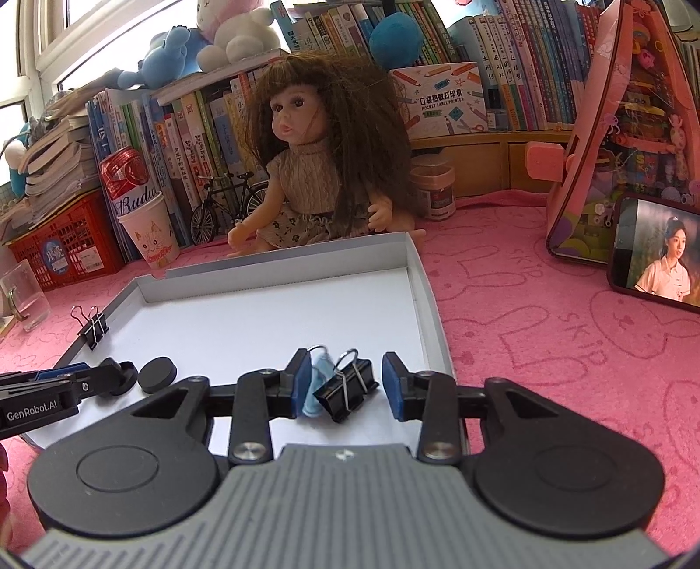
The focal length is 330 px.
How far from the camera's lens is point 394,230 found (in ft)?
1.02

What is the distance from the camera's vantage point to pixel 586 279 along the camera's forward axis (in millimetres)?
220

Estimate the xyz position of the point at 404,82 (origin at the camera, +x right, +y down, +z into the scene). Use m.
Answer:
(0.071, -0.244, 0.348)

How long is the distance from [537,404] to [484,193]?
15.10 inches

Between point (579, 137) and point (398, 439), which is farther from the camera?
point (579, 137)

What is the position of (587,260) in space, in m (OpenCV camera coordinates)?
(0.215, -0.016, 0.232)

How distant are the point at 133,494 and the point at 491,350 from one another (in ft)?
0.65

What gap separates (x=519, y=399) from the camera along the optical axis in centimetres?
7.6

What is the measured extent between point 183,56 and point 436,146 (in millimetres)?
432

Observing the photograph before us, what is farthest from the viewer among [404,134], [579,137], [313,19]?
[313,19]

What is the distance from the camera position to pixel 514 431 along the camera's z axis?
0.189ft

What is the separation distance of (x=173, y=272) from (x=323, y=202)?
0.18 meters

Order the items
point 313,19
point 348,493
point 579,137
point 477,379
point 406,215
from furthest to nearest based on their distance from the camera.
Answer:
point 313,19 → point 406,215 → point 579,137 → point 477,379 → point 348,493

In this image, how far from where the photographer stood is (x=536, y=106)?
0.35 m

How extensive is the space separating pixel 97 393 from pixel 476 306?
0.964 feet

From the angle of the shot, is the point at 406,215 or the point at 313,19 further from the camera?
the point at 313,19

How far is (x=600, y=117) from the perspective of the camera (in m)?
0.17

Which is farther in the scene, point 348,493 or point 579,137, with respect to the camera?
point 579,137

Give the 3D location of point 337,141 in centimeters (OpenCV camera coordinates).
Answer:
(-0.9, -13.9, 30.9)

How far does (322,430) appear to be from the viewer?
161 mm

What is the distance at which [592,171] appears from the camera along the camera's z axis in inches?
7.77

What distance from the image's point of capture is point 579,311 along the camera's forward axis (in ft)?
0.64

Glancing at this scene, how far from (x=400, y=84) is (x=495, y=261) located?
248mm
